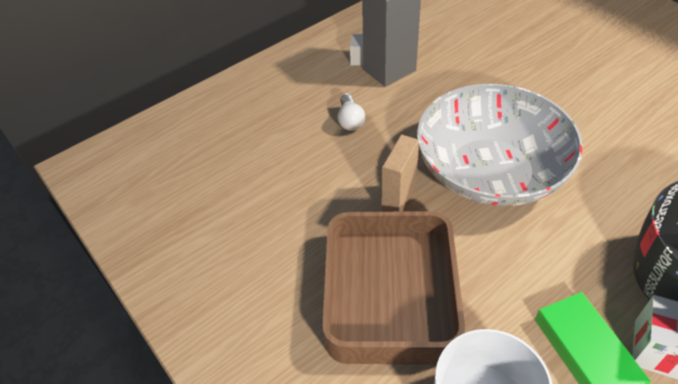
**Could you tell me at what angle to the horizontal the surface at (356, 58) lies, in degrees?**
90

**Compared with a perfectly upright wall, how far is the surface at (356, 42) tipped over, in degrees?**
88

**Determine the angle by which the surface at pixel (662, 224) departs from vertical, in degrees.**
11

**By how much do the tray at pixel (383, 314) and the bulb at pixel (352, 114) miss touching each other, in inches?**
6

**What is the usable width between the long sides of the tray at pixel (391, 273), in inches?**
5

